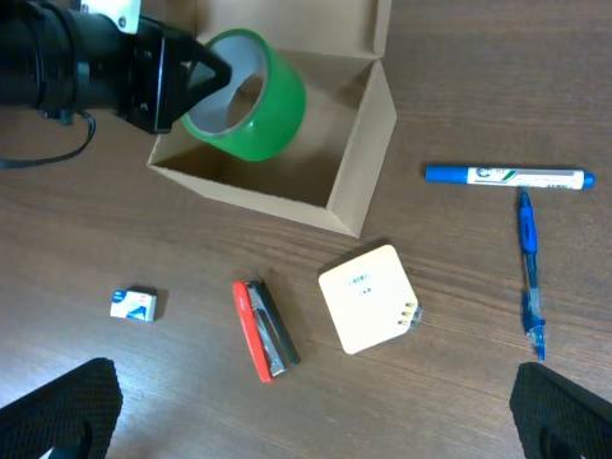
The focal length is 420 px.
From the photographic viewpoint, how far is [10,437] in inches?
2.51

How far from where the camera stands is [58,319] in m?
0.529

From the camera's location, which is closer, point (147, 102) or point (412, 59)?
point (147, 102)

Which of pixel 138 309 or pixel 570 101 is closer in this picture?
pixel 570 101

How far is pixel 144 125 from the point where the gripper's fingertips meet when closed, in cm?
23.4

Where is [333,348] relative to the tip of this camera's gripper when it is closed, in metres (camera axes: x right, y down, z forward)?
(0.024, 0.080, 0.303)

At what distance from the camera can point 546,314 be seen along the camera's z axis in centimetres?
34.0

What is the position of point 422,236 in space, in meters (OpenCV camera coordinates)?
(0.111, 0.007, 0.390)

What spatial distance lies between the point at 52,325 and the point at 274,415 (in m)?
0.322

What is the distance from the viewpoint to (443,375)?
1.175ft

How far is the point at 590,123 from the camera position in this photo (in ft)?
1.181

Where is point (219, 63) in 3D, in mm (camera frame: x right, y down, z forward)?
(-67, -130, 325)

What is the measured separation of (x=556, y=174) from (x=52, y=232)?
602 millimetres

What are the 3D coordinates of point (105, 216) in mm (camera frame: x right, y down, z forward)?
(-259, -17, 539)

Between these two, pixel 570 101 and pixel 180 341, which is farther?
pixel 180 341

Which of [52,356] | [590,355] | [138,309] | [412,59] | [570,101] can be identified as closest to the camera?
[590,355]

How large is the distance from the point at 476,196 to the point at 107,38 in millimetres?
318

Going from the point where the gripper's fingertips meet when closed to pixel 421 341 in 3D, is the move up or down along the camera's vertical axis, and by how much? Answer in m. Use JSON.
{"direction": "down", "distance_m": 0.066}

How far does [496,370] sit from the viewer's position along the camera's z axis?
1.130ft

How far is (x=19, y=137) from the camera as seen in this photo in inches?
25.05

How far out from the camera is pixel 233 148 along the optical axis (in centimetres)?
33.1

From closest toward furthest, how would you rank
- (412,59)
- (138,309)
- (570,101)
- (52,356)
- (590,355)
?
(590,355), (570,101), (412,59), (138,309), (52,356)

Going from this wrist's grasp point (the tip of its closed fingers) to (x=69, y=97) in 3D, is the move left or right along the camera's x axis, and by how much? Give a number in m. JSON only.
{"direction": "left", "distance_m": 0.136}

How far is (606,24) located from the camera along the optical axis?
373mm

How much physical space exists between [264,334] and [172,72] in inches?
9.98

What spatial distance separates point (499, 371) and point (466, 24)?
342 mm

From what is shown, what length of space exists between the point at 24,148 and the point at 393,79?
1.799 feet
